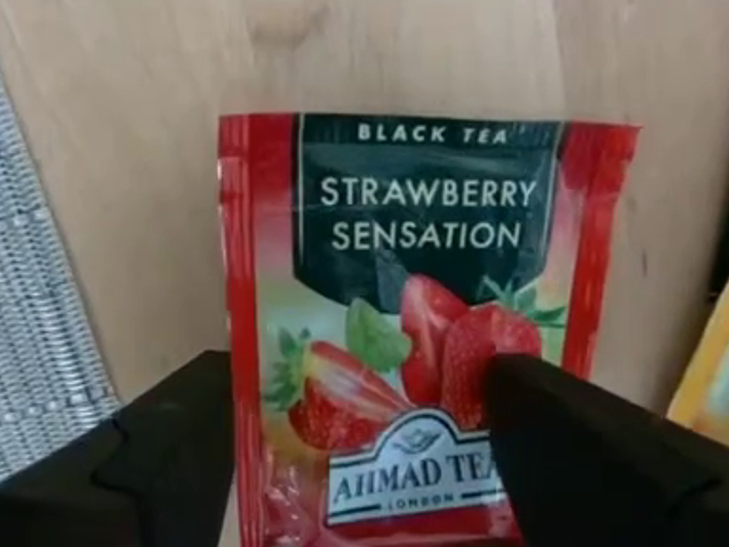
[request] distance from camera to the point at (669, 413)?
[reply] 11.4 cm.
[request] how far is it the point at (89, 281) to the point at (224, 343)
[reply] 2.5 cm.
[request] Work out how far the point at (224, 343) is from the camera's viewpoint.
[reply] 10.4 cm.
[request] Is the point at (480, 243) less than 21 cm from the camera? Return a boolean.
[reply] True
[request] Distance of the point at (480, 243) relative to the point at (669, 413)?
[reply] 5.0 cm.
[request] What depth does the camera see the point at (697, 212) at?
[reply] 10.8 cm.
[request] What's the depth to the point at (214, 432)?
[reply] 8.4 cm.
